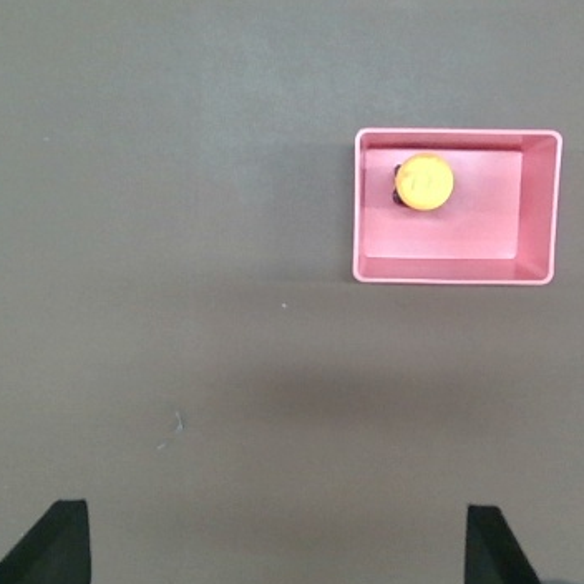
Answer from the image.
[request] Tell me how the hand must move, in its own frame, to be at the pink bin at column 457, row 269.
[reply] Right: 11.5 cm, up: 3.5 cm and forward: 33.9 cm.
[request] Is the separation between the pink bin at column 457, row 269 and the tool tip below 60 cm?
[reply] Yes.
